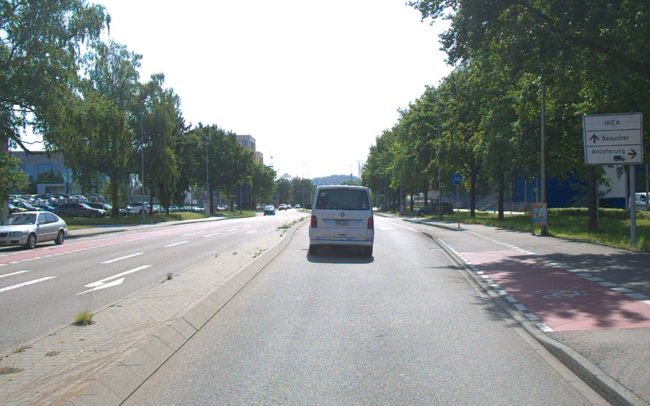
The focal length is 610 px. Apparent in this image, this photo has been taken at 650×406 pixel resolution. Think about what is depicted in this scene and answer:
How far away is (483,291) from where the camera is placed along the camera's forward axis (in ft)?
36.1

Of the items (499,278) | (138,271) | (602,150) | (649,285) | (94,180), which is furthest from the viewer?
(94,180)

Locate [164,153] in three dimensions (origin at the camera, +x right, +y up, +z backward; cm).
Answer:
(-1494, 438, -5689)

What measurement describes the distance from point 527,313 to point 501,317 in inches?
16.1

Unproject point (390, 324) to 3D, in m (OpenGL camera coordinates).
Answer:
(0.85, -1.50, -7.87)

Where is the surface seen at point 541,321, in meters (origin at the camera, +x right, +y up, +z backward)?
(2.87, -1.49, -7.98)

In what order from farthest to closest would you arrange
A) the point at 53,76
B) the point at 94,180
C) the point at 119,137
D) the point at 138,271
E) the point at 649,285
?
the point at 94,180 → the point at 119,137 → the point at 53,76 → the point at 138,271 → the point at 649,285

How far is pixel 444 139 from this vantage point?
48.9m

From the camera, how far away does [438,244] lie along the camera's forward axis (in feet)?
76.5

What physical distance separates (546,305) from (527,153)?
82.6 feet

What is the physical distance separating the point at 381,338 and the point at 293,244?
1521cm

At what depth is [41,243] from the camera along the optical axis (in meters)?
24.7

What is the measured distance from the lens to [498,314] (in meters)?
8.77

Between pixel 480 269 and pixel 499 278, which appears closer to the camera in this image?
pixel 499 278

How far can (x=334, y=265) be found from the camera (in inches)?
585

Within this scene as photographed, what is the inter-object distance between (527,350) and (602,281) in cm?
554

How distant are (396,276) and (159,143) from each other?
4638cm

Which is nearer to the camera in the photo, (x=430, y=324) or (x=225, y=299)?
(x=430, y=324)

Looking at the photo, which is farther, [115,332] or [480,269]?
[480,269]

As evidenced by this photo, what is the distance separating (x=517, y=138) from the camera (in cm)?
3135

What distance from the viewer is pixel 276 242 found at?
68.2 ft

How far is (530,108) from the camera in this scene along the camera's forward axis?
99.1ft

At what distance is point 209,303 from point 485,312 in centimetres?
398
